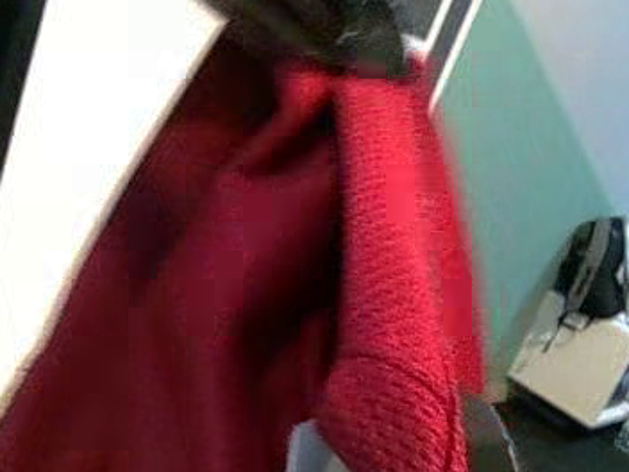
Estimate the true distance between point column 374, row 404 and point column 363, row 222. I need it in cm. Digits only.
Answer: 3.6
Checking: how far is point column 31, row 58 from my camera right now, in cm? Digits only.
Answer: 99.4
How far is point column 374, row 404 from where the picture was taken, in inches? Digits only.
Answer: 2.8
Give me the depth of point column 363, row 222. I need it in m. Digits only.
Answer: 0.102
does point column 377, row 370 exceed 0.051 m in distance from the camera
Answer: Yes
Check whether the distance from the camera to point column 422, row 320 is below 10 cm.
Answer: Yes
